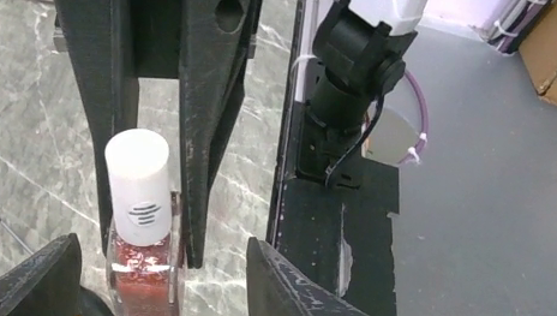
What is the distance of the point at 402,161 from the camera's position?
2.013 feet

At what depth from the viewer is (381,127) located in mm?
640

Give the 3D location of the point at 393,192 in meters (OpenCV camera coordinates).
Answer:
(0.118, 0.038, 0.578)

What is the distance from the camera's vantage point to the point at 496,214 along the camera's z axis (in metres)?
0.601

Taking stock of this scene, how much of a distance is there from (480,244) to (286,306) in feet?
1.690

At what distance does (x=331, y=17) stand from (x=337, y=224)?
199mm

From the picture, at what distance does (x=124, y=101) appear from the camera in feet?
0.500

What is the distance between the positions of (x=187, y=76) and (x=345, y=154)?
0.393 metres

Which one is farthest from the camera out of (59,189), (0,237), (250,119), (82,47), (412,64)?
(412,64)

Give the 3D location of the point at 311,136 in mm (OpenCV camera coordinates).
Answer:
(33, -23, 587)

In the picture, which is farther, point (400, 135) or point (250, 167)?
point (400, 135)

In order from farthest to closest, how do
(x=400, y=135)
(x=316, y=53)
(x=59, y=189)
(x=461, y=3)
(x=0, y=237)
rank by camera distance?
1. (x=461, y=3)
2. (x=400, y=135)
3. (x=316, y=53)
4. (x=59, y=189)
5. (x=0, y=237)

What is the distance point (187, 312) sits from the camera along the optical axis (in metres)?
0.427

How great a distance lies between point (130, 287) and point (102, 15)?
0.251 ft

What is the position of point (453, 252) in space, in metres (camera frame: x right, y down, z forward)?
(0.170, 0.095, 0.548)

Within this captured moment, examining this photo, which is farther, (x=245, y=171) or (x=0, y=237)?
(x=245, y=171)

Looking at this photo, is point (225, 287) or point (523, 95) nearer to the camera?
point (225, 287)

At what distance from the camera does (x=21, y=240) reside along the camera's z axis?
42.1 cm

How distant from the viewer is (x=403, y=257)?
0.526m

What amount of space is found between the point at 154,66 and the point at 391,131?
1.656 feet

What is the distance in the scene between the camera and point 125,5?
146mm

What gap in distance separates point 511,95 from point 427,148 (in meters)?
0.192

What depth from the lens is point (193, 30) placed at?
0.145m
